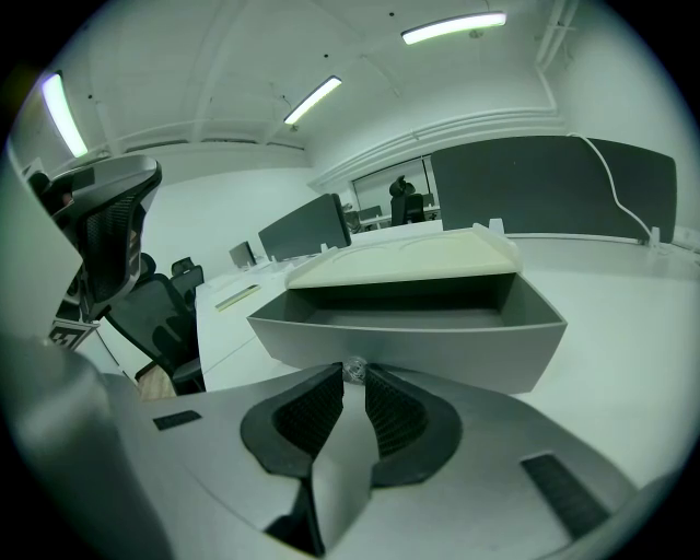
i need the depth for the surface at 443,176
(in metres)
0.352

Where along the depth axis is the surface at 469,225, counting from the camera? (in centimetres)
36.9

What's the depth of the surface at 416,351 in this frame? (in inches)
3.8

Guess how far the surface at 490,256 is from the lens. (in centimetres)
11.3

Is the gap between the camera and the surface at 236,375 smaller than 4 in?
no

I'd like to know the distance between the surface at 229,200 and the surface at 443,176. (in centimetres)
339.8

